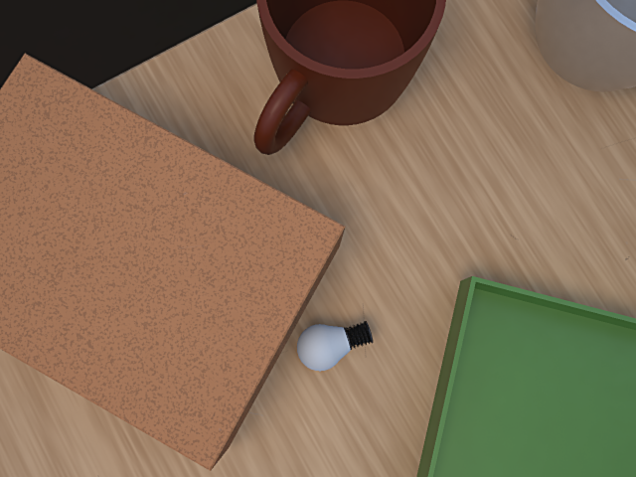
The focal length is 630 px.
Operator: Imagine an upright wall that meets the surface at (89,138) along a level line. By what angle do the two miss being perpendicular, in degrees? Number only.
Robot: 0
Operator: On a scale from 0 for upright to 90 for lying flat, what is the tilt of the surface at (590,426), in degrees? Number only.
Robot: 90
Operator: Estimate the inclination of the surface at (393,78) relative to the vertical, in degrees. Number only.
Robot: 1
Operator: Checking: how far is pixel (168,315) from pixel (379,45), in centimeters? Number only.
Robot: 19
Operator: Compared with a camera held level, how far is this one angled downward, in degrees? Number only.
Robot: 80
